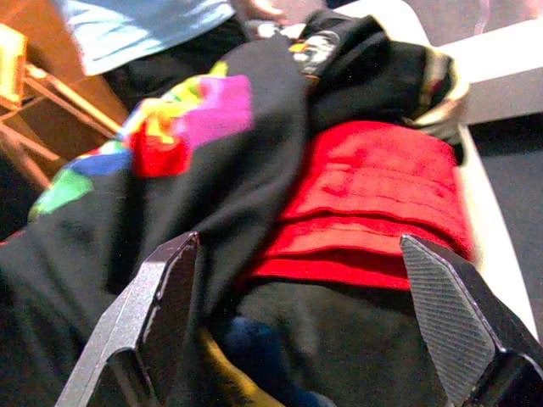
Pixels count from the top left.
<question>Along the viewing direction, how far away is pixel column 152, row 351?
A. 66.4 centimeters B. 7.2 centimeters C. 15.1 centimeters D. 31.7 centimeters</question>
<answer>B. 7.2 centimeters</answer>
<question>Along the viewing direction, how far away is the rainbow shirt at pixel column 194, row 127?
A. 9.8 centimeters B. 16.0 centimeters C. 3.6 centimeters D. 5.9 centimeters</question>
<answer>B. 16.0 centimeters</answer>
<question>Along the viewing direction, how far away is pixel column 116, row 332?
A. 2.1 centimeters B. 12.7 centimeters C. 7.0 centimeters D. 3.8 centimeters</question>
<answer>C. 7.0 centimeters</answer>
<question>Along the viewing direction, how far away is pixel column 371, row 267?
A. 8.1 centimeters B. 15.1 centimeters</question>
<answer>B. 15.1 centimeters</answer>
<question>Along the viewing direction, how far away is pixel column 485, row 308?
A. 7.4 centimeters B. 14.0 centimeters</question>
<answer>A. 7.4 centimeters</answer>
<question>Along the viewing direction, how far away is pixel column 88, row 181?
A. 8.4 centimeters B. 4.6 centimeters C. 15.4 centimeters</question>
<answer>C. 15.4 centimeters</answer>
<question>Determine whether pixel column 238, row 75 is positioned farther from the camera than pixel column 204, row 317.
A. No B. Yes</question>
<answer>B. Yes</answer>
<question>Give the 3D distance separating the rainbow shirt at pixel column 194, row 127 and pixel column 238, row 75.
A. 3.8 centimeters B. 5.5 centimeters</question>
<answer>B. 5.5 centimeters</answer>
